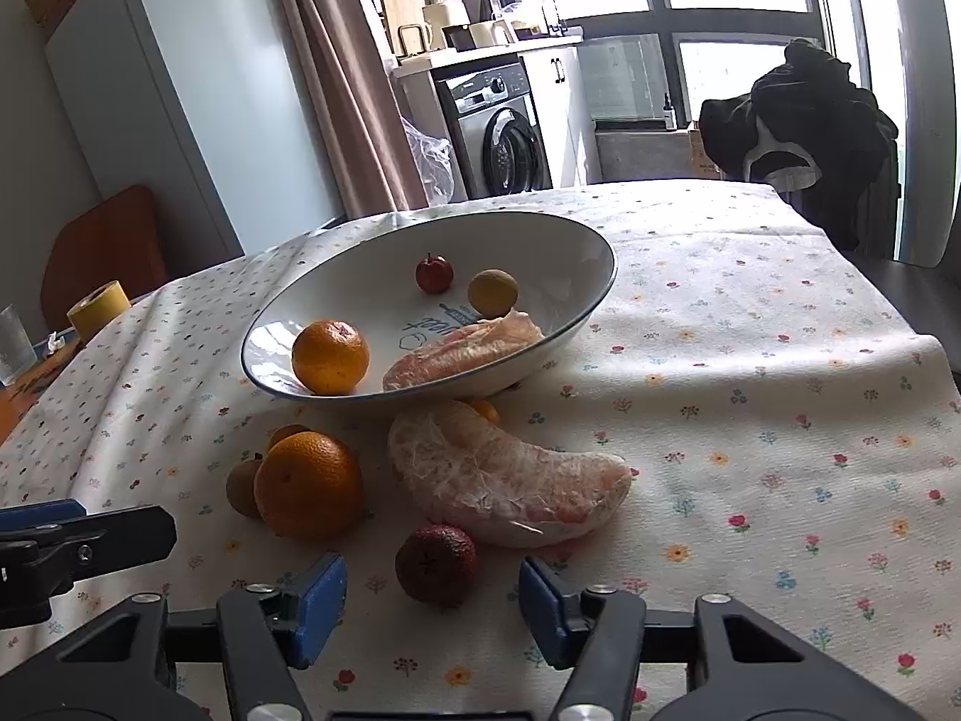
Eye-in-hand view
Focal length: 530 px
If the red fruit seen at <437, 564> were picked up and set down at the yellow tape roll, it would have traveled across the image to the left.
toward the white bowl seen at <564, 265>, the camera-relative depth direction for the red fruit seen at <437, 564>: farther
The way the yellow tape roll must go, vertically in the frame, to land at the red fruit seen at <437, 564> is down.
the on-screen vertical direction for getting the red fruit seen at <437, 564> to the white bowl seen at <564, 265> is up
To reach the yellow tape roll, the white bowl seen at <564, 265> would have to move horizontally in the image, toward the left.
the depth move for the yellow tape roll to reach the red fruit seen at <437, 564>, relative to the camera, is closer
